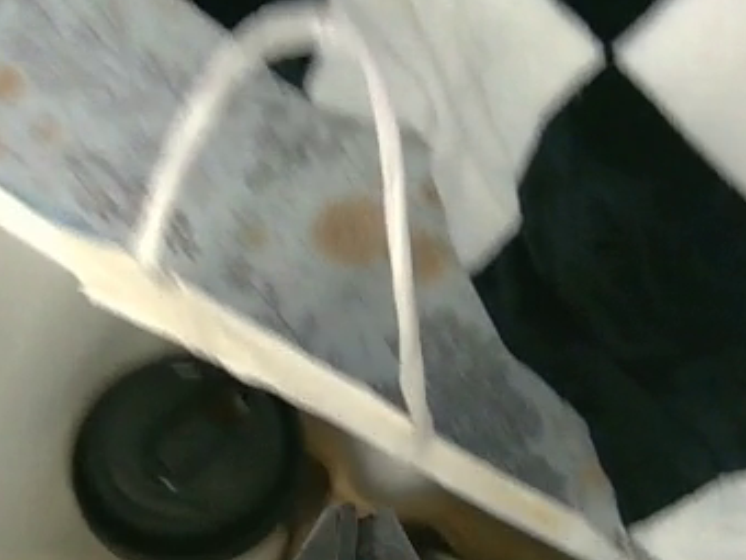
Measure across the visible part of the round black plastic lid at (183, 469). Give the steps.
Real size ≈ 8.2 cm
Endpoints: (86, 421), (284, 520)
Size in pixels = √((284 − 86)² + (520 − 421)²) = 221 px
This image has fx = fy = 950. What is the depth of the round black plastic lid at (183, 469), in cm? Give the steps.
Depth = focal length × real size / size in pixels = 950 × 8.2 / 221 = 35.2 cm
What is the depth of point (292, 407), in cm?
36.4
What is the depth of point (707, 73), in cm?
32.3
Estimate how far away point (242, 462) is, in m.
0.35
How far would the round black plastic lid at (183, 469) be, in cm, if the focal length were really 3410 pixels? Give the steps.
Depth = focal length × real size / size in pixels = 3410 × 8.2 / 221 = 126.5 cm
